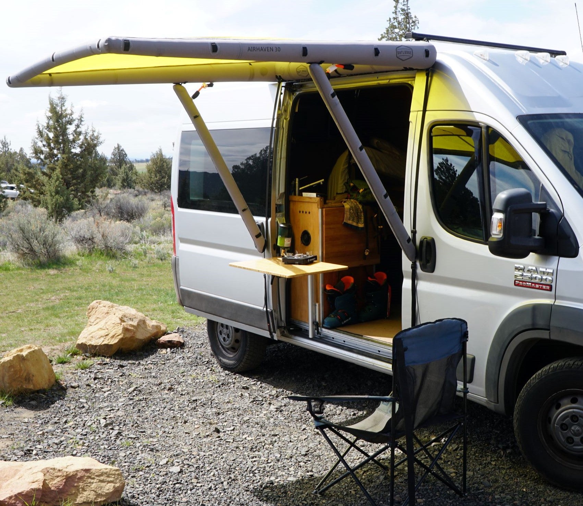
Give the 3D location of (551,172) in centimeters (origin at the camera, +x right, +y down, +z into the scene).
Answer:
(141, -44, 361)

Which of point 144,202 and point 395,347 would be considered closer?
point 395,347

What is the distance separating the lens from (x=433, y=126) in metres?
4.23

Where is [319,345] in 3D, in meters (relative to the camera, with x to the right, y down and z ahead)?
(0.22, 0.72, 5.21)

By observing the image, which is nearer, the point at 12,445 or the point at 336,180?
the point at 12,445

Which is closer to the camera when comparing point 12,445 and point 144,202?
point 12,445

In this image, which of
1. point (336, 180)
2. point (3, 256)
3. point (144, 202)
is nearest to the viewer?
point (336, 180)

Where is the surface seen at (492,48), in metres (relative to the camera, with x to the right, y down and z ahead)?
(1.46, -1.48, 4.83)

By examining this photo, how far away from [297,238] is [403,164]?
1293 millimetres

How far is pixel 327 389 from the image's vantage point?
574 centimetres

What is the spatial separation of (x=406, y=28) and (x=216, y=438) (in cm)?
1547

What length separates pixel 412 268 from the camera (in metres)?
4.35

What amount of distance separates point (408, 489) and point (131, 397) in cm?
305

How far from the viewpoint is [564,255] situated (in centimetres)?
351

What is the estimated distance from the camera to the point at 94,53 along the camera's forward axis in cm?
339

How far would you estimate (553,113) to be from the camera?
156 inches

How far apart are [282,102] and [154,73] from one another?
1078mm

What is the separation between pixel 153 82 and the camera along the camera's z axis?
16.0ft

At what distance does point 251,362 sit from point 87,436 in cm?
171

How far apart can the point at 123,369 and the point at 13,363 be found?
1.13 m

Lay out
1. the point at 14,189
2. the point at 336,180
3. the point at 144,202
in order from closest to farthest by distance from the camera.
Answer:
the point at 336,180 < the point at 144,202 < the point at 14,189

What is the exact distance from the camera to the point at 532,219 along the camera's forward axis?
3.56 meters

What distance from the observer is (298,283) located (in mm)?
5535
